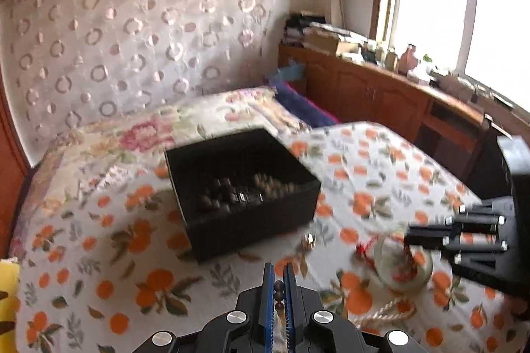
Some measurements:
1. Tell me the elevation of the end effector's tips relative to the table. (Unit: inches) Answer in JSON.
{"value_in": 2.9}
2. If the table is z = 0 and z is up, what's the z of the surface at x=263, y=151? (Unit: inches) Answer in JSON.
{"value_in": 1.1}
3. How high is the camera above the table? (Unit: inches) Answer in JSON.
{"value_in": 7.5}
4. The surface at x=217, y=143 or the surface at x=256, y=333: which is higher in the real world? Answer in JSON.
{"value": "surface at x=256, y=333"}
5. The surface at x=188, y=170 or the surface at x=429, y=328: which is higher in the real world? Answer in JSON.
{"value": "surface at x=188, y=170"}
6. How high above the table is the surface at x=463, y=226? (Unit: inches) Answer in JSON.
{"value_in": 1.9}
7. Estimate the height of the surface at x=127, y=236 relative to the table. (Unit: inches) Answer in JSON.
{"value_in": 0.0}
